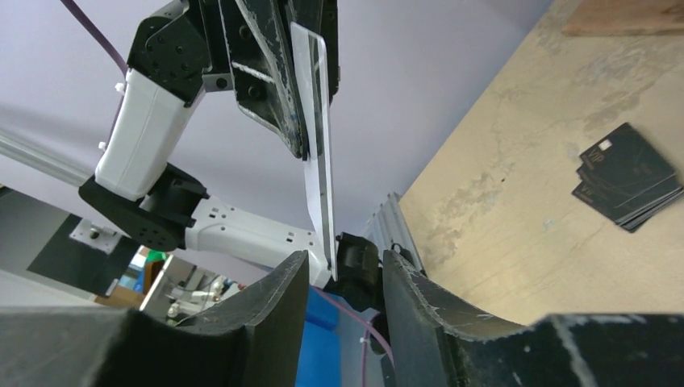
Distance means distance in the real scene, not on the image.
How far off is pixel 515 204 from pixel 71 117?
2.643 ft

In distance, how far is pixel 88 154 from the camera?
0.717 metres

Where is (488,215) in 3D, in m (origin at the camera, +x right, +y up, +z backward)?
(0.195, -0.024, -0.487)

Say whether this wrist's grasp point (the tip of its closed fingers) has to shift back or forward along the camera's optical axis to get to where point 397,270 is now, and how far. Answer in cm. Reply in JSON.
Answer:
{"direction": "back", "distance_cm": 3.5}

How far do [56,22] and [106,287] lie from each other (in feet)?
2.645

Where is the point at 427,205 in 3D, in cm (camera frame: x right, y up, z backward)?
(14.4, -1.4, -64.4)

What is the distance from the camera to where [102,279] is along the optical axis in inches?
42.64

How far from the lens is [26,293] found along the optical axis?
268.8 cm

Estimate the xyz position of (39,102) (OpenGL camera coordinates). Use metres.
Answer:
(-0.588, 0.182, -0.657)

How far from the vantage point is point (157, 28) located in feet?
0.847

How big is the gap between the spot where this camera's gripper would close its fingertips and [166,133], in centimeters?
27.2

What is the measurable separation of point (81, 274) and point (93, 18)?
81.4 centimetres

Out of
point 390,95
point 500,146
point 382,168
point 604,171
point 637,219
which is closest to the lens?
point 637,219

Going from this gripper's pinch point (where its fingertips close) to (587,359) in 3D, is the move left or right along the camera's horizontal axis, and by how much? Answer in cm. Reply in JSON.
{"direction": "right", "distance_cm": 2.3}

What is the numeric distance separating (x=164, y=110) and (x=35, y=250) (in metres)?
1.076

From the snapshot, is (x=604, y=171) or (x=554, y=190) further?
(x=554, y=190)

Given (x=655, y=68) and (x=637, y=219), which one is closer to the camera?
(x=637, y=219)

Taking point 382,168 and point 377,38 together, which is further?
point 382,168

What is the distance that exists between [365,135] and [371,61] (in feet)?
0.479

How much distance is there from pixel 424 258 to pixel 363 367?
0.201 meters

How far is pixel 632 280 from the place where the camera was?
0.956 ft

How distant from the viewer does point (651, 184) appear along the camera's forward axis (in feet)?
0.996

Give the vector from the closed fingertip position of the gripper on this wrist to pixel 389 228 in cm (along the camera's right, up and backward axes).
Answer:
(8.7, -3.6, -57.6)

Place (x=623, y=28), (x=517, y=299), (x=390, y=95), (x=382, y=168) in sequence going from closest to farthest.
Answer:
1. (x=517, y=299)
2. (x=623, y=28)
3. (x=390, y=95)
4. (x=382, y=168)

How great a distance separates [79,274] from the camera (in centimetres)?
106.1

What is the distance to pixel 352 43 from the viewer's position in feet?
2.084

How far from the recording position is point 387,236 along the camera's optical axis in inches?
28.03
